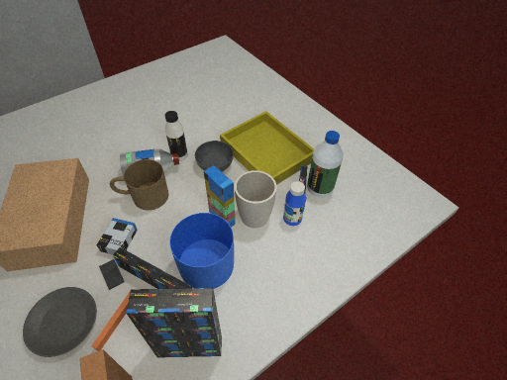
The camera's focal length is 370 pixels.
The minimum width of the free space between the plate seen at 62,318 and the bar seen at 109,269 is 1.3 inches.
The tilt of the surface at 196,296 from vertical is 90 deg.
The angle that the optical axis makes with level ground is 51 deg.
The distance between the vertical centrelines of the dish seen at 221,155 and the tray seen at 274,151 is 5.8 inches.
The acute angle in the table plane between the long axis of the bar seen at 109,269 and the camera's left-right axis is 57 deg.
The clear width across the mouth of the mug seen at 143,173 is 3.4 inches.
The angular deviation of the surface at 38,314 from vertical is 59 deg.
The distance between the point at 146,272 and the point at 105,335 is 5.2 inches.
